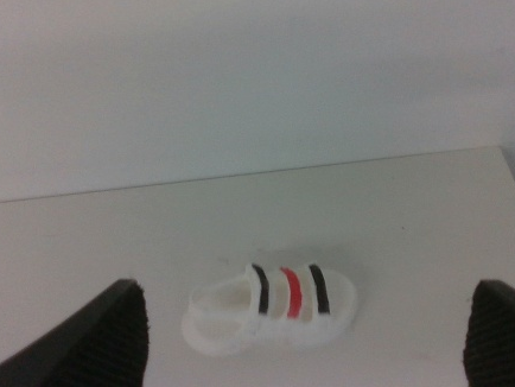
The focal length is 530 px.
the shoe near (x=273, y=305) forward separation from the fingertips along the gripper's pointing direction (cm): 23.5
